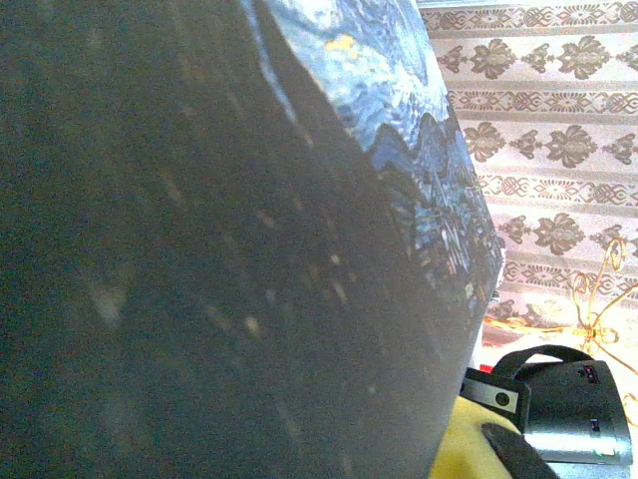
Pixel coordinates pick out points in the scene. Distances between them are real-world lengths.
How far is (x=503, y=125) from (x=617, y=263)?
28.3 cm

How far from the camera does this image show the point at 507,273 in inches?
25.36

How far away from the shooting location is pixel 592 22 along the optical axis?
0.612 meters

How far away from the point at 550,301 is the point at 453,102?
372 mm

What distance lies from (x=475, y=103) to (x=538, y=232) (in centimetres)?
24.2

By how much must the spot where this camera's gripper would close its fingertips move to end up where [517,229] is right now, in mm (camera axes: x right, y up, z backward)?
(323, 53, -548)

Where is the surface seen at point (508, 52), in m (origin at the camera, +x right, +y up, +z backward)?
(0.315, 0.316, -0.649)

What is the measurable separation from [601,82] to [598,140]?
0.091 m

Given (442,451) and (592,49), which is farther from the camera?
(592,49)

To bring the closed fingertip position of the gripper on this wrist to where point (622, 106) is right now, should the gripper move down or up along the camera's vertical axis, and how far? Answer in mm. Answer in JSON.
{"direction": "up", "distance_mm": 243}

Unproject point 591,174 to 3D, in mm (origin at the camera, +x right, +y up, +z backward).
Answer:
(428, 105, -611)

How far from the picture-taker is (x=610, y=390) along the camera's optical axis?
8.30 inches

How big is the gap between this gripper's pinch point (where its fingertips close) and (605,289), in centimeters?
67.8

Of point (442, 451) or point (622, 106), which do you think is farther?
point (622, 106)

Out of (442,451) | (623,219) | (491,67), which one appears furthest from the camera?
(491,67)

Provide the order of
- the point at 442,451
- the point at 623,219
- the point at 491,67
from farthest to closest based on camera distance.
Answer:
1. the point at 491,67
2. the point at 623,219
3. the point at 442,451

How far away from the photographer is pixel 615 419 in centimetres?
20.2

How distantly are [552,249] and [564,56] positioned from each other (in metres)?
0.315

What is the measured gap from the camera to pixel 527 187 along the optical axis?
63.8 cm

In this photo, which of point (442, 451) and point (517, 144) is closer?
point (442, 451)

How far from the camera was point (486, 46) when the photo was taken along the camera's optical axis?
65.9cm

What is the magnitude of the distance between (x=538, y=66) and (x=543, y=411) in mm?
617

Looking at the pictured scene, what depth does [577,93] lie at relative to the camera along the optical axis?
618 mm

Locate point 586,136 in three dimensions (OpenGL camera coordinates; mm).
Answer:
(422, 166, -614)

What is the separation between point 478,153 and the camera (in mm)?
661

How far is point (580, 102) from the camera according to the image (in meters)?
0.616

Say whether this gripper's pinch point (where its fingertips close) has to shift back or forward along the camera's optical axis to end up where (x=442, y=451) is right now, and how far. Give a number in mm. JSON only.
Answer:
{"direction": "back", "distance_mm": 35}
